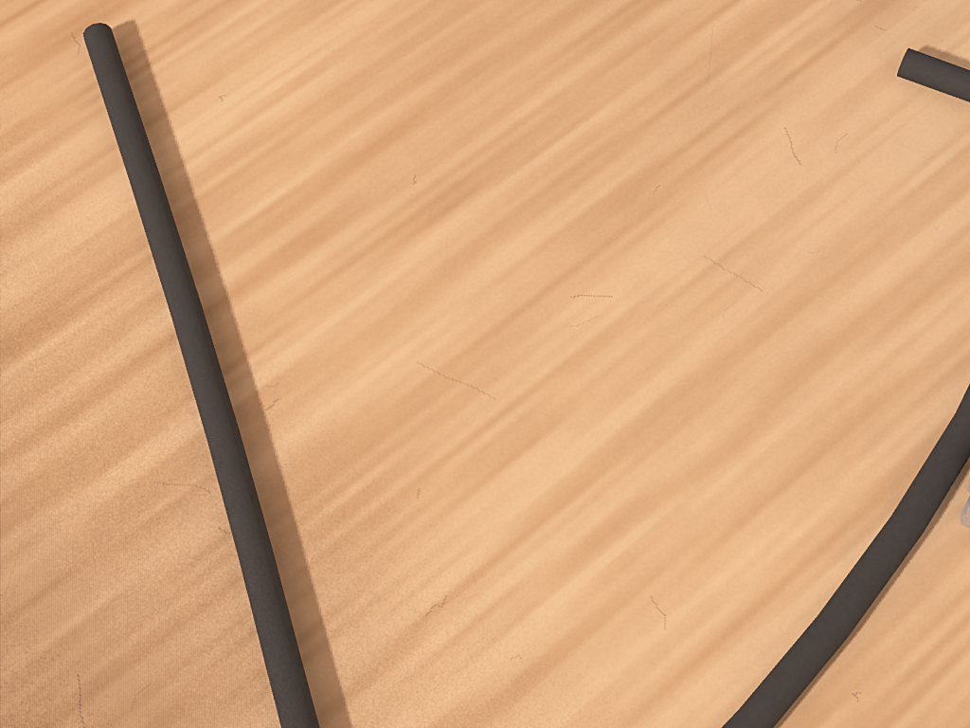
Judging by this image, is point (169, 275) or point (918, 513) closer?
point (918, 513)

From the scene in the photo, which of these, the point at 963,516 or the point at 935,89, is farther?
the point at 935,89

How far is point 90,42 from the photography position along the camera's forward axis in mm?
382

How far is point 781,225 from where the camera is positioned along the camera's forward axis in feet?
1.19

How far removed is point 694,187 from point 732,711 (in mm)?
117

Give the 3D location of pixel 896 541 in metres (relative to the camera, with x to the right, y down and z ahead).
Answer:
(0.076, 0.033, 0.316)

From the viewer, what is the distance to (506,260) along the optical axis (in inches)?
14.08

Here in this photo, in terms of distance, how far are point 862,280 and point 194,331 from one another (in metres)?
0.14

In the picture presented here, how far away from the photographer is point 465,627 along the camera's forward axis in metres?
0.32

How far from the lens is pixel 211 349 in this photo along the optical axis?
1.118 ft

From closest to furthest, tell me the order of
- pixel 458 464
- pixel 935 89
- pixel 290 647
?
pixel 290 647 → pixel 458 464 → pixel 935 89

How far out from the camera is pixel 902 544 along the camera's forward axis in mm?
316

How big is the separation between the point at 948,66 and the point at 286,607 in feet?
0.61

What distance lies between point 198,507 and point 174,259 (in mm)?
55

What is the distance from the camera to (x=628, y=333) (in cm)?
34.8

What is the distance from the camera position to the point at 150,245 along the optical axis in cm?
35.5

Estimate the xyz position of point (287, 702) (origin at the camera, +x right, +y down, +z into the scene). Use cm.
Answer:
(-3.5, 6.0, 30.1)

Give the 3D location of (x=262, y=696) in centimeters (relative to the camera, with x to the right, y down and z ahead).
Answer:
(-4.0, 6.0, 30.9)

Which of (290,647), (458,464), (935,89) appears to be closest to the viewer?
(290,647)

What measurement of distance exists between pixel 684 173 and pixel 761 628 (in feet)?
0.34

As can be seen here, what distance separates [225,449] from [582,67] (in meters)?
0.12

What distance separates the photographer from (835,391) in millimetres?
340
